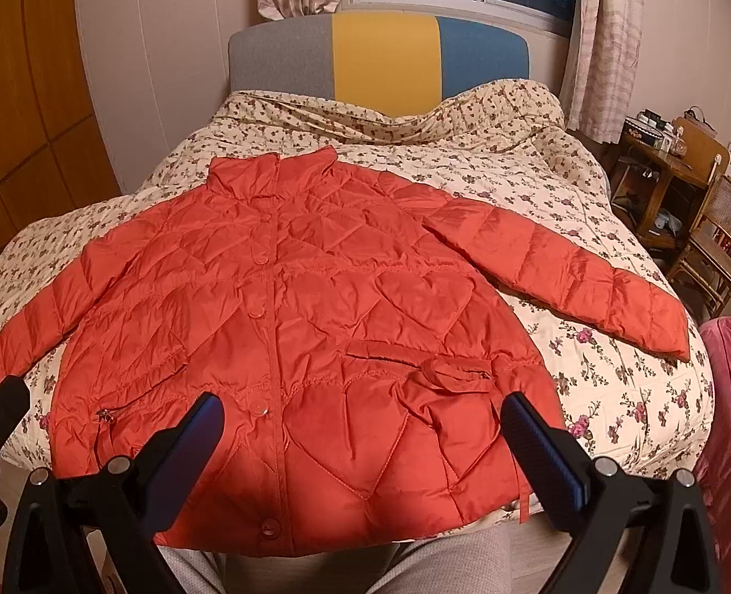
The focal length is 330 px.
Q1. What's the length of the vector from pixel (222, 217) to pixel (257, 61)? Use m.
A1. 0.894 metres

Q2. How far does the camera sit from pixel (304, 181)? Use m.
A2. 0.523 metres

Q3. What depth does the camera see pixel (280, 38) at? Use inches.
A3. 35.6 inches

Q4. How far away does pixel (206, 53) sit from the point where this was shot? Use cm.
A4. 109.9 centimetres

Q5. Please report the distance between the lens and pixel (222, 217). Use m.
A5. 0.462 metres

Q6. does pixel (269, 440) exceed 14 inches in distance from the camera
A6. nope

